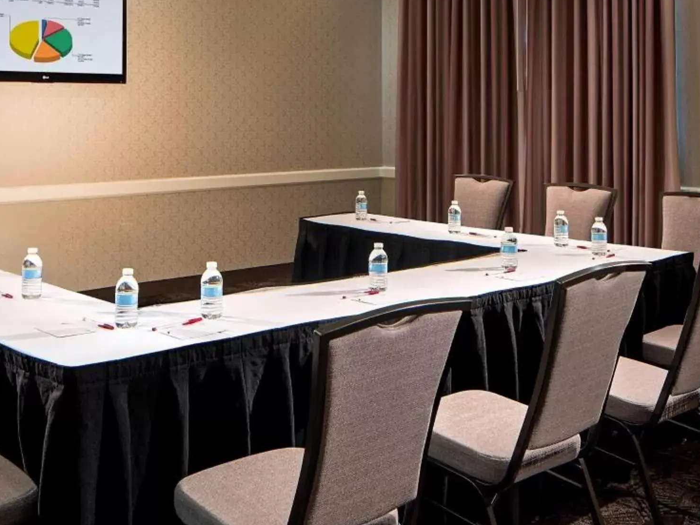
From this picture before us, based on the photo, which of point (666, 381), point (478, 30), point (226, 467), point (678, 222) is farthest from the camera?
point (478, 30)

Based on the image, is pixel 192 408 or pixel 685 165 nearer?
pixel 192 408

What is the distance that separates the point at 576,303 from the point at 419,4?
557 centimetres

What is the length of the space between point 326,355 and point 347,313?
105 centimetres

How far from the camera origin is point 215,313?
278cm

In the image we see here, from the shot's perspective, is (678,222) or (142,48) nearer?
(678,222)

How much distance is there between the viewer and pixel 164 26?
258 inches

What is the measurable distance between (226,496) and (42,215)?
14.1 ft

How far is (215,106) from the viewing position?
696 cm

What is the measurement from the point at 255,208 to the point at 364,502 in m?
5.41

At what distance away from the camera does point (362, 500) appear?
2.06 m

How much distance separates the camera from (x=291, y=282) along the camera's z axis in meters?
6.75

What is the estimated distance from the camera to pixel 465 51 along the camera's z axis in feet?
23.7

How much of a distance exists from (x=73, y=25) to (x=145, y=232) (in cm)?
153

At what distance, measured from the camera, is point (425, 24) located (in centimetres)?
752

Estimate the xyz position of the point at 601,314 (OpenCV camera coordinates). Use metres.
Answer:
(0.64, 0.13, 2.50)

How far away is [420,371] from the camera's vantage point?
82.0 inches

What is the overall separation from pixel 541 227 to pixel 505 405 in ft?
13.7

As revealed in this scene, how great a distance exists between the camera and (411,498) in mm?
2218

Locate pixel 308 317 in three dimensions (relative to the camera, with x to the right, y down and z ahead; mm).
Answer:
(-126, 160, 2806)

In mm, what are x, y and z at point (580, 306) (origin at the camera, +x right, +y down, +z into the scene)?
(565, 104, 2406)

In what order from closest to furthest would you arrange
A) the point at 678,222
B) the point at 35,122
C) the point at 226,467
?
the point at 226,467 → the point at 678,222 → the point at 35,122

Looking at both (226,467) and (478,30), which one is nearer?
(226,467)
